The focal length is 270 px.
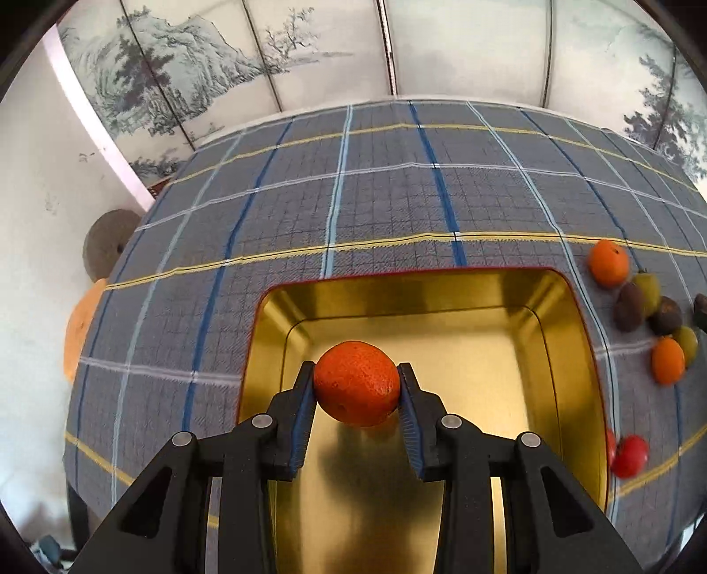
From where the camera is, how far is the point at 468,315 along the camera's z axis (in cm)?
16.6

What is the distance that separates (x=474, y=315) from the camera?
0.165 m

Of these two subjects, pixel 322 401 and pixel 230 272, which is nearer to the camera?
pixel 322 401

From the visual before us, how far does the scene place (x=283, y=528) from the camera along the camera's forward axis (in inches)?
4.60

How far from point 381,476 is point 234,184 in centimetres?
34.7

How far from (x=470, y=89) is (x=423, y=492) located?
0.919 metres

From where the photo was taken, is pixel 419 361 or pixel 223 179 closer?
pixel 419 361

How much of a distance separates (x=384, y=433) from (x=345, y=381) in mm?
64

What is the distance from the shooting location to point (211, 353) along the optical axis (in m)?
0.187

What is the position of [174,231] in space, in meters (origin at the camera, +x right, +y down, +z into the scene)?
(-0.228, -0.087, 0.284)

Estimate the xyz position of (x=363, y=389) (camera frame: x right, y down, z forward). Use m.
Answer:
(0.004, 0.034, 0.099)

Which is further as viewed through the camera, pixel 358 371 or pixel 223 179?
pixel 223 179

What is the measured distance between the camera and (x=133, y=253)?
0.288 meters

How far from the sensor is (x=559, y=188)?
211 millimetres

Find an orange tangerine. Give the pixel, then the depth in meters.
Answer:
(355,382), 0.100 meters

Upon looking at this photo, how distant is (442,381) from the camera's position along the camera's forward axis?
0.150 meters

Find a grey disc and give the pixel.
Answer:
(108,245)

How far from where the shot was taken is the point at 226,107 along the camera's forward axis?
822 millimetres

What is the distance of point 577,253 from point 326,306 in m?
0.212

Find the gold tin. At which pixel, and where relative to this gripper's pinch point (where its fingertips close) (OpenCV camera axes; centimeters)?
(570, 367), offset (11.9, 0.3, -1.9)
